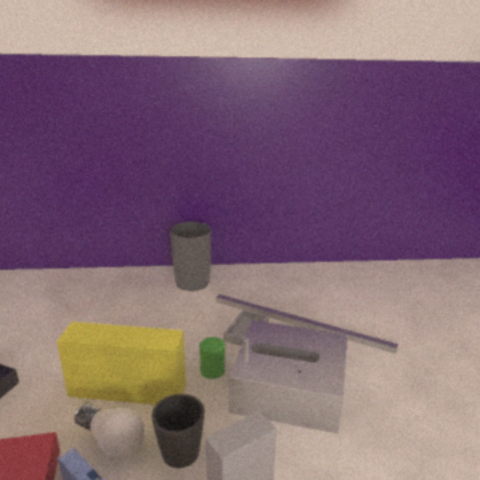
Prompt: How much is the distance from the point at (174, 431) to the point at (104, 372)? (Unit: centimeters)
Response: 11.0

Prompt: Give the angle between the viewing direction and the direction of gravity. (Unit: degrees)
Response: 65

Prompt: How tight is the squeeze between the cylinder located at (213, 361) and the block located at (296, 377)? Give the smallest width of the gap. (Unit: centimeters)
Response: 2.4

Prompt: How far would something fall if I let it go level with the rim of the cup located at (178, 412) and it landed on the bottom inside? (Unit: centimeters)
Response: 5.0

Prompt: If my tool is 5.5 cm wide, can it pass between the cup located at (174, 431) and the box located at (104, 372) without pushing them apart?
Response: no

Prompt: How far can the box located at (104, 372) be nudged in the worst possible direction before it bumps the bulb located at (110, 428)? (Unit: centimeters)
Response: 3.3

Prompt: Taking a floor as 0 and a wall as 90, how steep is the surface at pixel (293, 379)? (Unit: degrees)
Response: 1

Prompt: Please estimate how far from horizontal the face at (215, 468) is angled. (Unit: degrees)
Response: 90

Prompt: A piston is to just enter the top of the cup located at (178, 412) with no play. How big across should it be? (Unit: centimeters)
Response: 4.8

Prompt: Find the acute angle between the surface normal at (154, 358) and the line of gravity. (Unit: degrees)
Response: 90

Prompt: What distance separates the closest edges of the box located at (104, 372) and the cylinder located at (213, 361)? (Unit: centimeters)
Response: 2.5

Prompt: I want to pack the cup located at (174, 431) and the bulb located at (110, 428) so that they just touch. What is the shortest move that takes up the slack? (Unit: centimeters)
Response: 1.5

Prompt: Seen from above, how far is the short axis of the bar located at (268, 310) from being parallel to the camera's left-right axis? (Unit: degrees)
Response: 64

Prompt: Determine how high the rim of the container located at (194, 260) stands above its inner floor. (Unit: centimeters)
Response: 10.1

